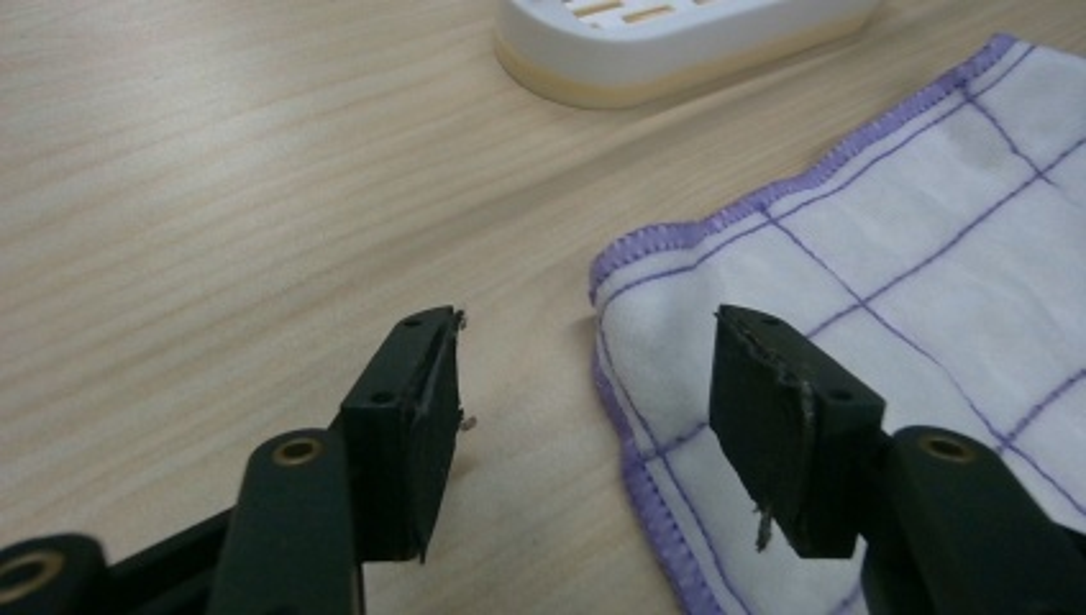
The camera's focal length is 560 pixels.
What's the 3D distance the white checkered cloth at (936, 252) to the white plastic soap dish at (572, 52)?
12.2 cm
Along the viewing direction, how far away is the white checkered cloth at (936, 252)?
16.2 cm
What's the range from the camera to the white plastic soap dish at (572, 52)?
16.4 cm
